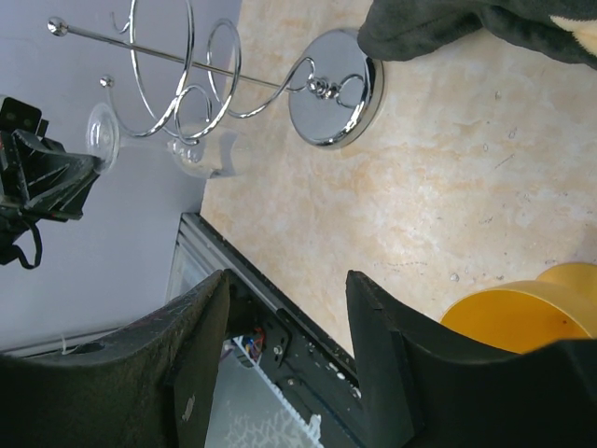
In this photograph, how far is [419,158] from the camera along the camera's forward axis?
0.392 metres

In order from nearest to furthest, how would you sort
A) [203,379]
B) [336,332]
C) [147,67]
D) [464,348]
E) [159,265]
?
[464,348] → [203,379] → [336,332] → [147,67] → [159,265]

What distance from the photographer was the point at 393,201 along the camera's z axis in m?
0.419

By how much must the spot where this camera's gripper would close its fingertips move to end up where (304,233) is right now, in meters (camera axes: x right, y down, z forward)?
(0.013, -0.010, 0.381)

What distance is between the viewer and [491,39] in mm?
334

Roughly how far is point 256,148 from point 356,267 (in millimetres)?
273

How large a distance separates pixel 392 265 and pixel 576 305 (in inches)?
9.76

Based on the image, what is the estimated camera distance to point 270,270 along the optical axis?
1.942 ft

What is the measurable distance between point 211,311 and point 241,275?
54.2cm

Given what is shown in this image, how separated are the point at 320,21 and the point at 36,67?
42.7 cm

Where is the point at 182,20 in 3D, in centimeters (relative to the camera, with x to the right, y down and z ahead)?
(-20.4, -36.4, 63.7)

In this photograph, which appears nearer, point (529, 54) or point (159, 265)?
point (529, 54)

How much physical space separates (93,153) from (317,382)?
406 mm

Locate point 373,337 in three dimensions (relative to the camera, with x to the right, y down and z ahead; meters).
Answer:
(0.021, 0.031, 0.102)

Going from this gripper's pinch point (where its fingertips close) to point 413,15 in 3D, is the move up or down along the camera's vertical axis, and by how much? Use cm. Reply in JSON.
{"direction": "up", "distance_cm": 19.1}

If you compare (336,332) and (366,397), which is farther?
(336,332)

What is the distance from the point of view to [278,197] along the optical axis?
570mm

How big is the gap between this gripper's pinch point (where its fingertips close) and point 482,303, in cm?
12.5

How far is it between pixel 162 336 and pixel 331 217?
0.417 meters

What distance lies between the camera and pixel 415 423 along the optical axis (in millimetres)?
69

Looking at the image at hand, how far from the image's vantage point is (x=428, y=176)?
0.385 m

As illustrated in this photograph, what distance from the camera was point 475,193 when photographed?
35.0 cm

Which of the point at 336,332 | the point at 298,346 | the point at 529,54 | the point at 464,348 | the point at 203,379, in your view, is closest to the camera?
the point at 464,348

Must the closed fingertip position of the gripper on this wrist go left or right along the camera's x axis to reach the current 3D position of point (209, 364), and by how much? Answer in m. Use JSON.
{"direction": "left", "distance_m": 0.024}

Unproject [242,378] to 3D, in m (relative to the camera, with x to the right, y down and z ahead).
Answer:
(-0.100, 0.273, 0.657)

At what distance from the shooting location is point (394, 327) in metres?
0.088

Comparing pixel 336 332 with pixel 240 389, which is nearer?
pixel 336 332
